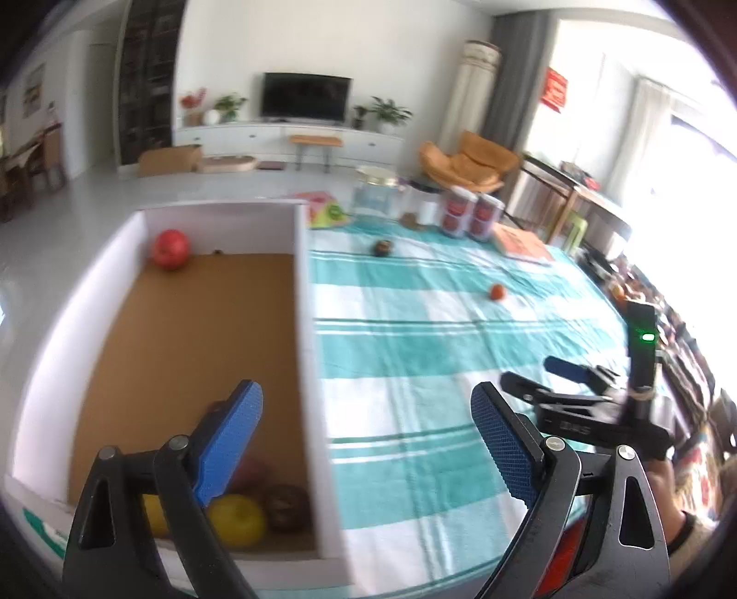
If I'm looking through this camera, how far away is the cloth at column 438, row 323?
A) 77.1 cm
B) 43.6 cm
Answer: B
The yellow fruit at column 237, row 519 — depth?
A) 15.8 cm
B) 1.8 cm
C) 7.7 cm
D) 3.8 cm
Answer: A
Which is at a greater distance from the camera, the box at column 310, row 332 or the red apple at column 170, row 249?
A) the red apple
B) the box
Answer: A
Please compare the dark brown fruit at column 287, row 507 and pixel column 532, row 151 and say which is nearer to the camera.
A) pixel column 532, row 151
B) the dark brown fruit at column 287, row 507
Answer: B
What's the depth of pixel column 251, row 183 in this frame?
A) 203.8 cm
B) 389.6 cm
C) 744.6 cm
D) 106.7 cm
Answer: A
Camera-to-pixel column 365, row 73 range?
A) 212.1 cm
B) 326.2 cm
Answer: A
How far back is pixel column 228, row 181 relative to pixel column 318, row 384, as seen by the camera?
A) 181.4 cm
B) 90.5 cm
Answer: A
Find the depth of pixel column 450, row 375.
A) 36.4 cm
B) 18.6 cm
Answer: A
